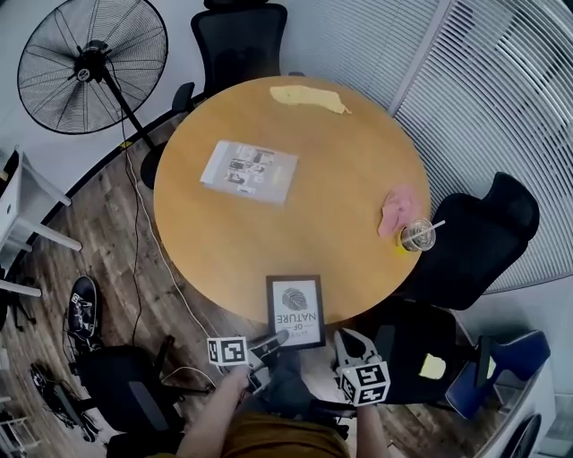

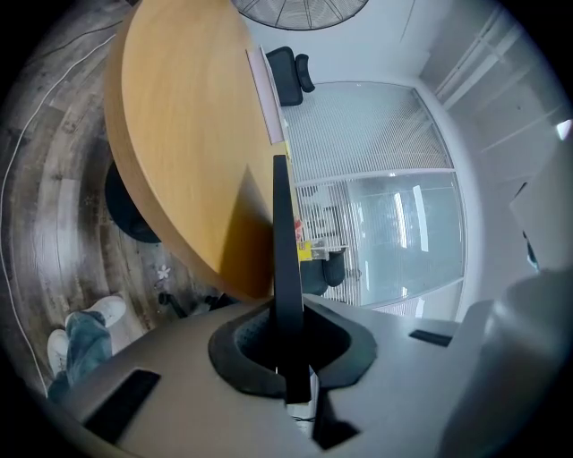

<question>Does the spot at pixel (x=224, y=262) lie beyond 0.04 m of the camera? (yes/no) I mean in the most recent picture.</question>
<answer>Yes.</answer>
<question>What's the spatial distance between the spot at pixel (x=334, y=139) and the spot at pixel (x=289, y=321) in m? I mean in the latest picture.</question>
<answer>1.264 m.</answer>
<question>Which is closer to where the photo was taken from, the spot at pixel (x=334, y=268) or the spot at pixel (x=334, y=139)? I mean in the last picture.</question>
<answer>The spot at pixel (x=334, y=268).</answer>
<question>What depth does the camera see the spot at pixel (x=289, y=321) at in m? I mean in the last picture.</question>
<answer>0.073 m.</answer>
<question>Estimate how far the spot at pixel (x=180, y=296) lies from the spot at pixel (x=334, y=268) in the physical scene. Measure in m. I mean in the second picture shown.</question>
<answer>0.996 m.</answer>
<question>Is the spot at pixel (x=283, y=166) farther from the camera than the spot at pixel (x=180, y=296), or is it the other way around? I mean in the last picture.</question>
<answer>The spot at pixel (x=180, y=296).</answer>
